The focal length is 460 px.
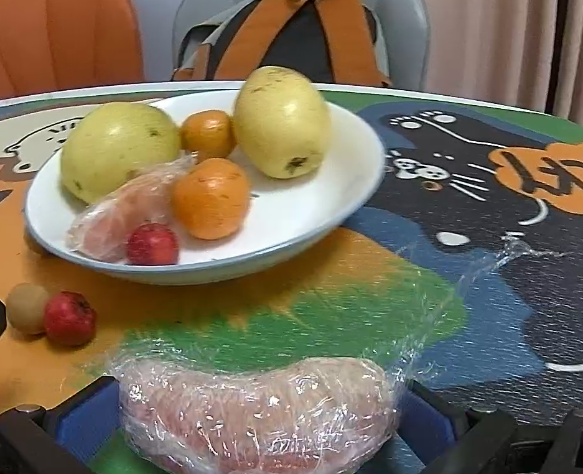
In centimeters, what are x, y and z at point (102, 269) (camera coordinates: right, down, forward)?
(-7.8, 1.3, 18.2)

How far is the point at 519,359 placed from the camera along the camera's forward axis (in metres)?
0.18

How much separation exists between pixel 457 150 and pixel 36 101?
0.50m

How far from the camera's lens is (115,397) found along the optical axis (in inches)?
4.55

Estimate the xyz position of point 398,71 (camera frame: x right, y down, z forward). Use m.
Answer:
(0.170, -0.261, 0.687)

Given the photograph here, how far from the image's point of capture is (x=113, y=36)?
93.2 centimetres

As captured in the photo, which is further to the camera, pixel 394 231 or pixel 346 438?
pixel 394 231

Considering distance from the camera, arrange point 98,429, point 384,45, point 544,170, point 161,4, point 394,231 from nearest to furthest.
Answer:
point 98,429
point 394,231
point 544,170
point 384,45
point 161,4

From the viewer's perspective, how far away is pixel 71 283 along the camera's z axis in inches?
9.10

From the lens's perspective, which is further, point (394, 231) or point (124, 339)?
point (394, 231)

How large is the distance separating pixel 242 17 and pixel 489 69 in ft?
3.28

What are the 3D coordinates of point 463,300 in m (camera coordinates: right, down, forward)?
(0.084, 0.029, 0.214)

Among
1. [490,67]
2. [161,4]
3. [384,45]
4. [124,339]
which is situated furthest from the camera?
[490,67]

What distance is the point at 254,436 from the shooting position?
111 mm

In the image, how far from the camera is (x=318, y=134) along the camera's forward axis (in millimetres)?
266

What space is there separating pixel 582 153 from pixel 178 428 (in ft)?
1.26

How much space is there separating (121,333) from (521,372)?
0.18m

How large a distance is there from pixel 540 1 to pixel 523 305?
1.40 m

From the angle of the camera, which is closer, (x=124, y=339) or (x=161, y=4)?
(x=124, y=339)

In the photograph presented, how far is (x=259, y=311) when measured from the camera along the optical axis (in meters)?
0.21

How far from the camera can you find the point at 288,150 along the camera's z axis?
265 mm

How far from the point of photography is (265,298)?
0.22m

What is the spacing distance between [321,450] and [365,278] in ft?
0.41
